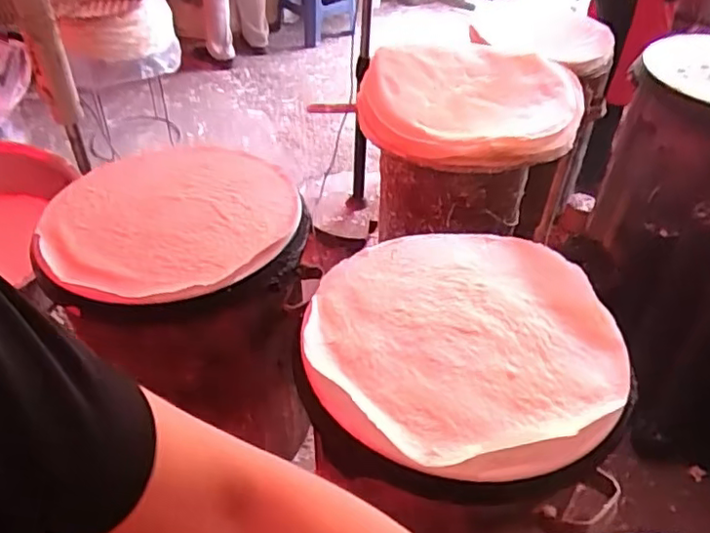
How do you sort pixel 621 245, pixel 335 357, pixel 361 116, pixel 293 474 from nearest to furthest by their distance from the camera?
pixel 293 474 → pixel 335 357 → pixel 361 116 → pixel 621 245

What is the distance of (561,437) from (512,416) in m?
0.053

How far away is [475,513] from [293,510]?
0.416 metres

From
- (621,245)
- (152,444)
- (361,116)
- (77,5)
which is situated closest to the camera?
(152,444)

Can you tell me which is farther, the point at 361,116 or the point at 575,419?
the point at 361,116

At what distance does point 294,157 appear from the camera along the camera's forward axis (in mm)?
2575

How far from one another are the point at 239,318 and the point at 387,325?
10.75 inches

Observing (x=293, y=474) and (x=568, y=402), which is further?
(x=568, y=402)

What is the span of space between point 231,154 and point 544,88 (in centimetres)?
58.7

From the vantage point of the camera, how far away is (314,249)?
2050mm

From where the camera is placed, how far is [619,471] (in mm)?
1490

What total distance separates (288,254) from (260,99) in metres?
2.047

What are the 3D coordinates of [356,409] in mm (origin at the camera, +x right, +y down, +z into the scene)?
(2, 148, 637)

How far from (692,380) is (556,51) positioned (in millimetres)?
946

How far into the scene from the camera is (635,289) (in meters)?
1.487

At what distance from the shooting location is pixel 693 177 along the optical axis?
143.2 cm

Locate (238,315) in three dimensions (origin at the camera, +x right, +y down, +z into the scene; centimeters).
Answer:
(-17.4, 7.3, 91.4)

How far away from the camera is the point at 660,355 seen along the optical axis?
4.668 feet

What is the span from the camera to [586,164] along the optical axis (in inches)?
83.39

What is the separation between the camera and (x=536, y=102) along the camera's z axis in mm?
1143

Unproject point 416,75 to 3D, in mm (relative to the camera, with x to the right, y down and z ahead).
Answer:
(116, -356, 1146)

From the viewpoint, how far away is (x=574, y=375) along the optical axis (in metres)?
0.693

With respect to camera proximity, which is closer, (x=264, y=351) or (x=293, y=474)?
(x=293, y=474)
